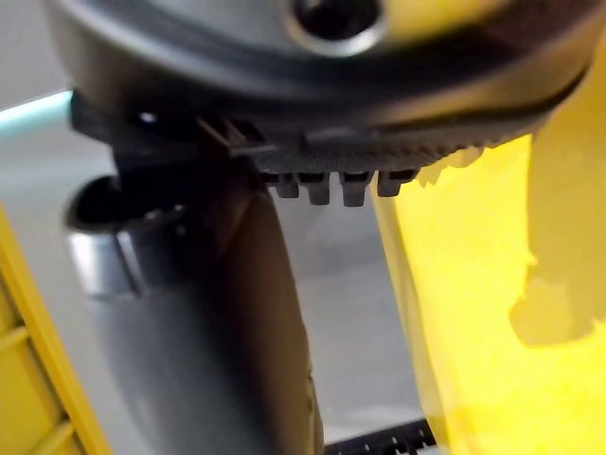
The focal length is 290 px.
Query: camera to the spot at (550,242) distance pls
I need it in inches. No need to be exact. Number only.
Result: 4
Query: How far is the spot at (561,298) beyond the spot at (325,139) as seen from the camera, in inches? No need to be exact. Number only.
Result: 2
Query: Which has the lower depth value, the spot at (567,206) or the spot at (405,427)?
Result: spot at (567,206)
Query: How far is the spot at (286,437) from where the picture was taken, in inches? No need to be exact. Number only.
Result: 3
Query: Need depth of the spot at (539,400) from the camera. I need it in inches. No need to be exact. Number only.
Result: 6
